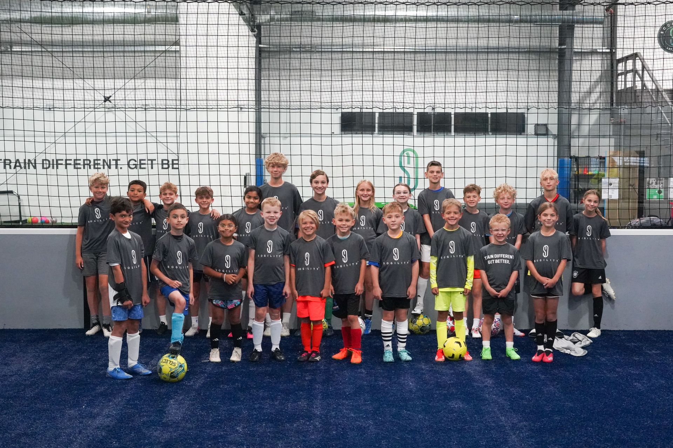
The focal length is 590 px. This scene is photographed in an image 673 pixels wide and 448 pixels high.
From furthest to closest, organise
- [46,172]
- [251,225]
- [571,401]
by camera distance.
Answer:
[46,172] → [251,225] → [571,401]

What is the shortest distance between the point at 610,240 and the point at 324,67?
4.90m

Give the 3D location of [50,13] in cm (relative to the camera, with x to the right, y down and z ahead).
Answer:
(-427, -314, 877)

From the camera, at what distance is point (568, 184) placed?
8570 mm

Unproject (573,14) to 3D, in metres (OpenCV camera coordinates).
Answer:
(3.63, -3.21, 9.00)

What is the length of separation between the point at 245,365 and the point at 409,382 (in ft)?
4.45

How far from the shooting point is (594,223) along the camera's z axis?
5680 mm

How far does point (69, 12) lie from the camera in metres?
8.43

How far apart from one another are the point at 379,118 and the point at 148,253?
435 cm

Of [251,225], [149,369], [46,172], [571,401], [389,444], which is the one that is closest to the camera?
[389,444]

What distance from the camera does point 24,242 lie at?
603 cm

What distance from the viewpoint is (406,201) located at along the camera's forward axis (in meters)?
5.65

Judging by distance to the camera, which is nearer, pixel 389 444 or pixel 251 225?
pixel 389 444

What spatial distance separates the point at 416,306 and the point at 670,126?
536 cm

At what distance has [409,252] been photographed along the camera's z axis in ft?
16.2

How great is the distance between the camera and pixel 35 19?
8578mm

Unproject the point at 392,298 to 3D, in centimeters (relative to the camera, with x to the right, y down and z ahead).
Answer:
(46, 62, 492)

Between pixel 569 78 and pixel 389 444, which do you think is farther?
pixel 569 78

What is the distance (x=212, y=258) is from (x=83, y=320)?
202 cm

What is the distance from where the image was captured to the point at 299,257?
4898 millimetres

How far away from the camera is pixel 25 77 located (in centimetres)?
831

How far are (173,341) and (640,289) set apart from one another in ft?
15.1

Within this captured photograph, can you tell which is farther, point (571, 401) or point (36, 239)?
point (36, 239)
